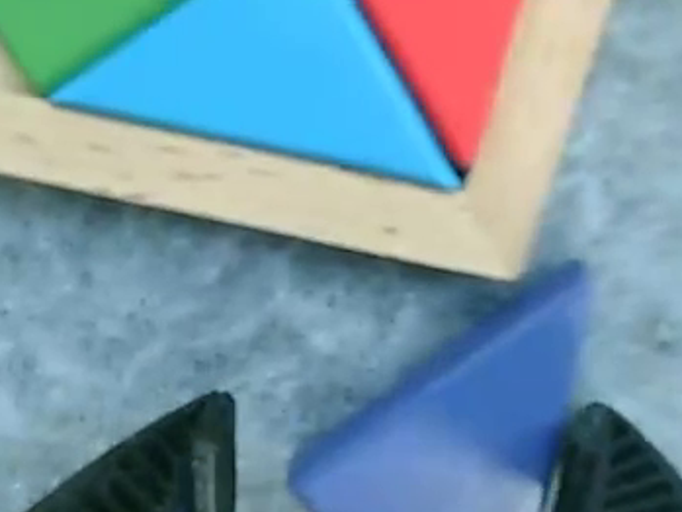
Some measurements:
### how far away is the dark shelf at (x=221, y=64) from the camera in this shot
No dark shelf in view, so I can't say.

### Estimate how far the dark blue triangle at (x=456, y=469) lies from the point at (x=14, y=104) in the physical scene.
I get 2.8 in.

